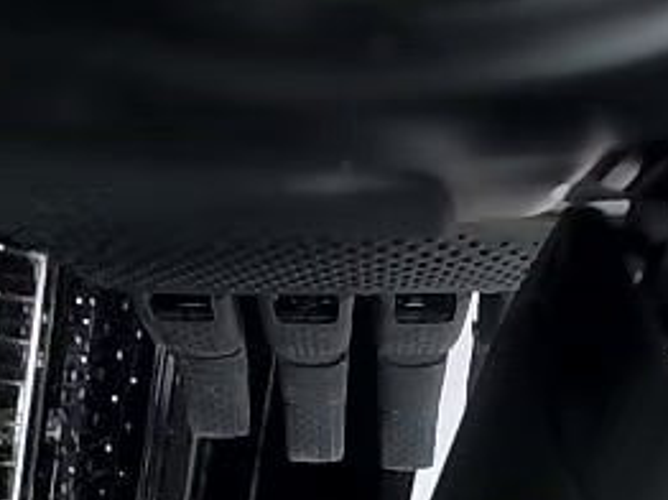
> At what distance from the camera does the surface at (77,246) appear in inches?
3.0 inches
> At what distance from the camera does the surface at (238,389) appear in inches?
5.5 inches
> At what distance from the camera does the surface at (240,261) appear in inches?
3.4 inches
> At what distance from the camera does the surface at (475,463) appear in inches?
2.7 inches
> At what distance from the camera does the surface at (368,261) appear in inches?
3.4 inches
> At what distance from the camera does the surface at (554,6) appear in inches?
2.0 inches
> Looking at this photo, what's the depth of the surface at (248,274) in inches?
3.5 inches
